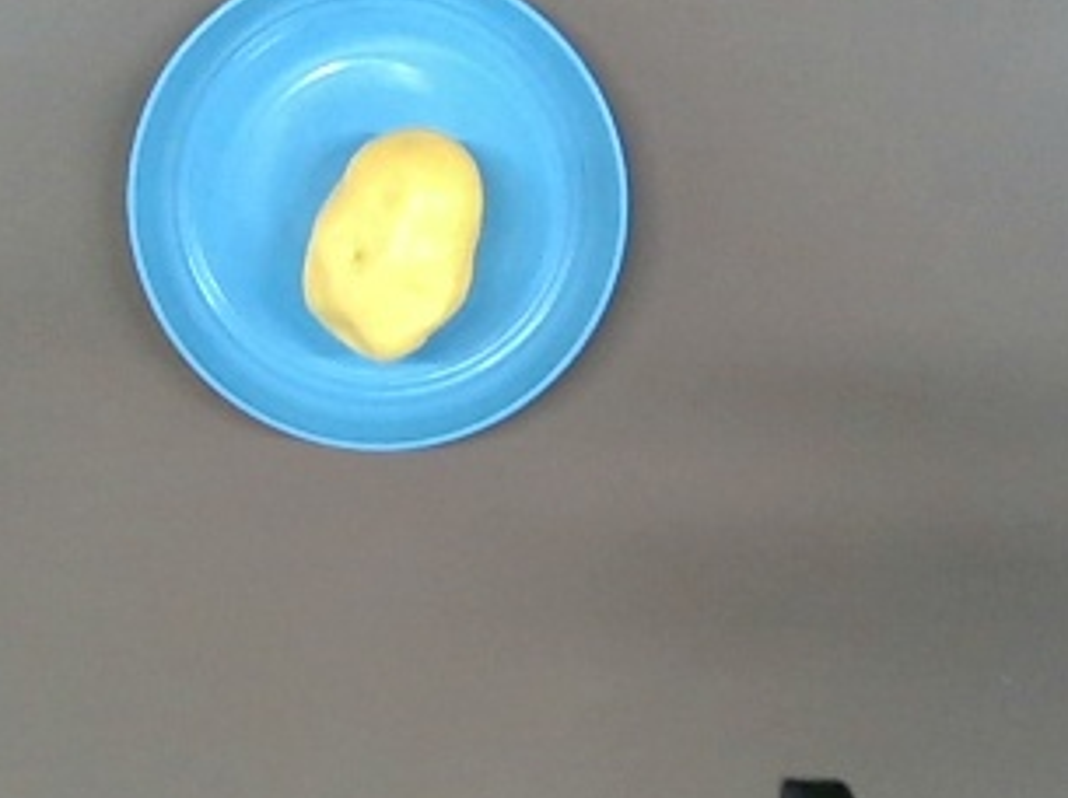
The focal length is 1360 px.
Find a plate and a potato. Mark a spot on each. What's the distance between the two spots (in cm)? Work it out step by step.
Plate: pixel (215, 194), depth ≈ 55.2 cm
Potato: pixel (390, 243), depth ≈ 51.5 cm
Gap in the image plane ≈ 7.7 cm
Depth gap = 55.2 − 51.5 = 3.7 cm
Total distance = √(gap in the image plane² + depth gap²) = √(7.7² + 3.7²) = 8.5 cm
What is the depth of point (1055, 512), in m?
0.600
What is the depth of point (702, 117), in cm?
56.1
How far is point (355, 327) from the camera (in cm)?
52.6
